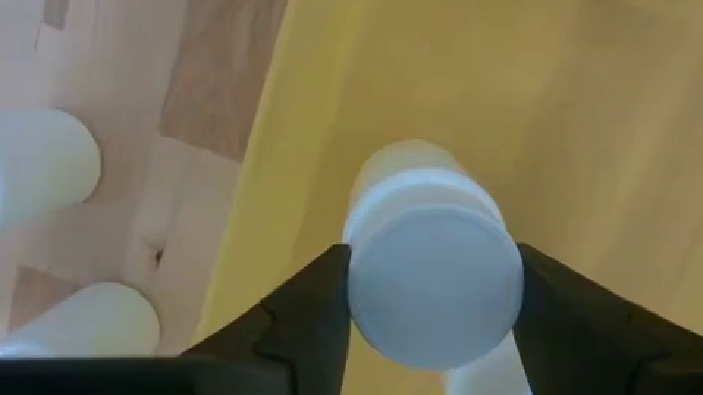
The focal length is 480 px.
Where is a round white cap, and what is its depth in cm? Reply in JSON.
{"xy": [436, 266], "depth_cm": 9.3}
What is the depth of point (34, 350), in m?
0.15
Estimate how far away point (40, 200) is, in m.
0.16
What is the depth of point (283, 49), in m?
0.18
